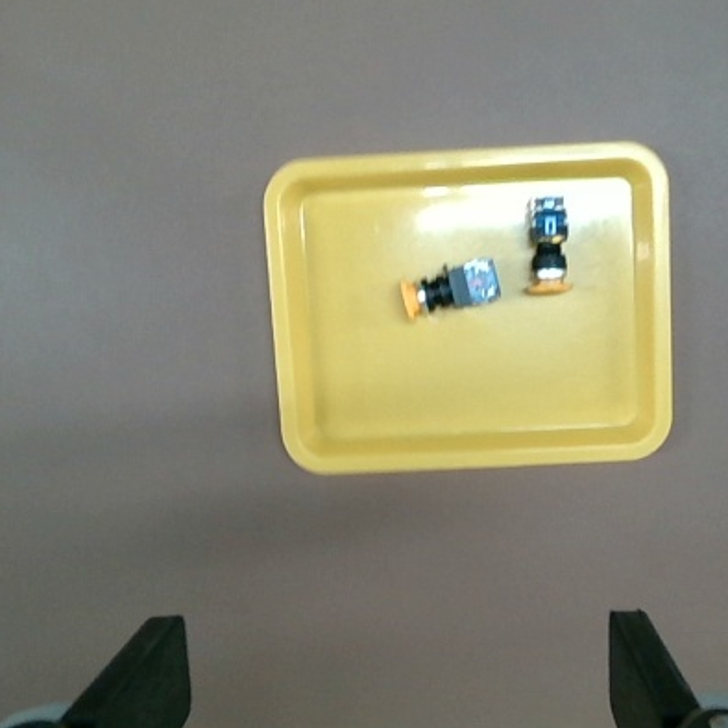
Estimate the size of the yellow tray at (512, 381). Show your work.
Real size ≈ 33.3 cm
Edge pixels: (273, 318), (670, 299)
Size in pixels = √((670 - 273)² + (318 - 299)²) = 397 px
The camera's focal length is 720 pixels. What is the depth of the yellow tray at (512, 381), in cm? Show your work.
Depth = focal length · real size / size in pixels = 720 · 33.3 / 397 = 60.4 cm
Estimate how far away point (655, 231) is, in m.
0.588
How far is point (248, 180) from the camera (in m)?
0.614
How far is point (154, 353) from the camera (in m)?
0.637
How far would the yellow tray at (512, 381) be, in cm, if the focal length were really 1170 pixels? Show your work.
Depth = focal length · real size / size in pixels = 1170 · 33.3 / 397 = 98.1 cm
